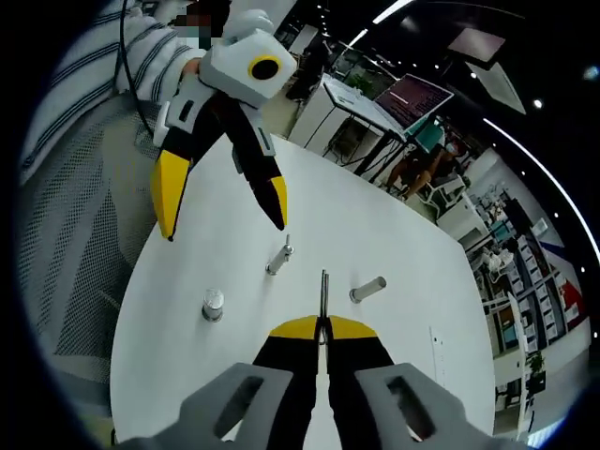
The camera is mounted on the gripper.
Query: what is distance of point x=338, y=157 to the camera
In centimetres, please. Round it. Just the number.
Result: 223
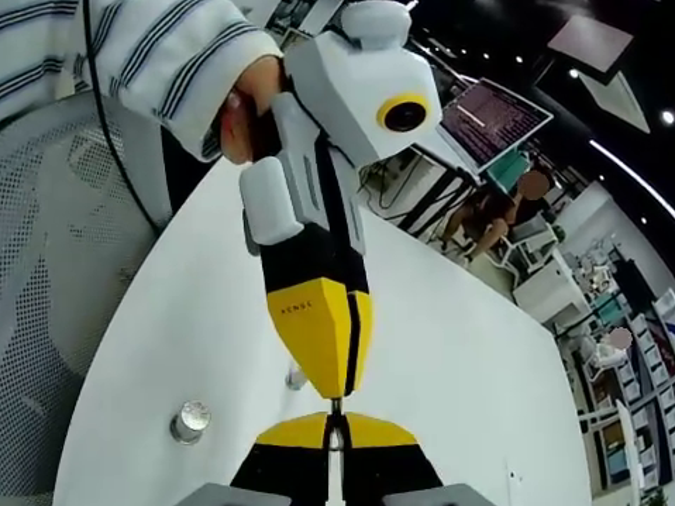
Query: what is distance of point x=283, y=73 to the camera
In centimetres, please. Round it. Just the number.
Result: 13
